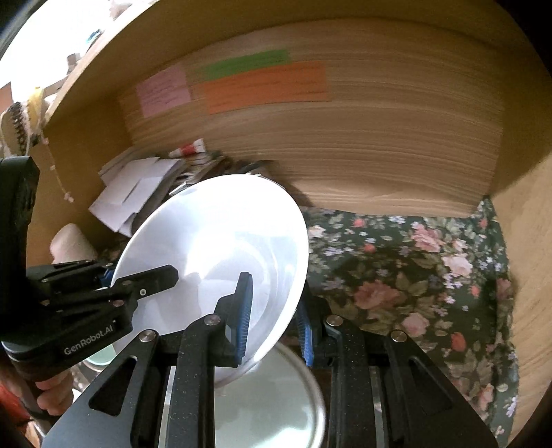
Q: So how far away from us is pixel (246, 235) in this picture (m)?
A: 0.157
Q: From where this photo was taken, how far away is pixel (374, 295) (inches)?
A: 9.6
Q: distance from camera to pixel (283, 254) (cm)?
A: 13.1
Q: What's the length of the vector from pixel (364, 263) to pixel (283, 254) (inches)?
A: 8.0
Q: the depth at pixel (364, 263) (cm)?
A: 28.5
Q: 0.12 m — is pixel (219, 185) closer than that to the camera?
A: nope
